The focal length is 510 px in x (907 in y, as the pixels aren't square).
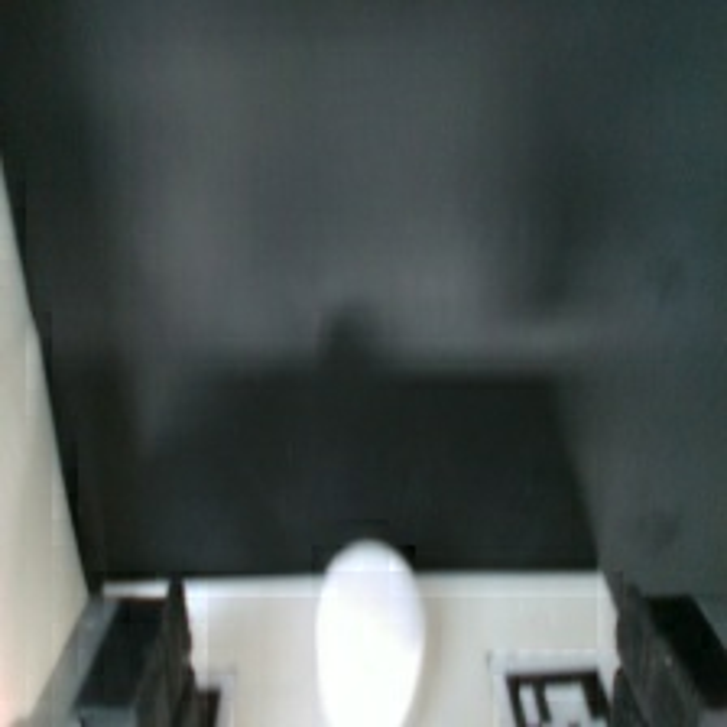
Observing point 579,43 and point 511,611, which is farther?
point 511,611

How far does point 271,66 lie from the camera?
87mm

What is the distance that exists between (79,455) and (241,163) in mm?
51

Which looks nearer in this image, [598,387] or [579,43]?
[579,43]

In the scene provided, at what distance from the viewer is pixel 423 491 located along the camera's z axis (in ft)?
0.38

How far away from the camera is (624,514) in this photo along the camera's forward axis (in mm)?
120

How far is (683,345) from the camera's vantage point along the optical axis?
10.8cm

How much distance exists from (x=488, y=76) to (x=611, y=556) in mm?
74

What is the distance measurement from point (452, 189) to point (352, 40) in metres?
0.02

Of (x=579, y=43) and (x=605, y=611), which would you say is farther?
(x=605, y=611)

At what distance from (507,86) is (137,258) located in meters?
0.07

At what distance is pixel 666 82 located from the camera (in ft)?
0.30

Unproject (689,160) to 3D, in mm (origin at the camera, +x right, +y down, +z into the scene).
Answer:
(60, -21, 96)

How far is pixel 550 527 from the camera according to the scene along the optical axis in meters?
0.12

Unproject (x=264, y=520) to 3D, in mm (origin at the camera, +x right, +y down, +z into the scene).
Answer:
(-23, 20, 114)

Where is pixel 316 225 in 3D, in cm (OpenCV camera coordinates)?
(-1.0, -1.4, 9.6)

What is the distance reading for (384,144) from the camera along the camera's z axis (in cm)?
9.2

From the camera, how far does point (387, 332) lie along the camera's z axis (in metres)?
0.10

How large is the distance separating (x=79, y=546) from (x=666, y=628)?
0.373 ft

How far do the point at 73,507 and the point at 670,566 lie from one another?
5.43 inches

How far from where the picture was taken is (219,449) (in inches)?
4.26
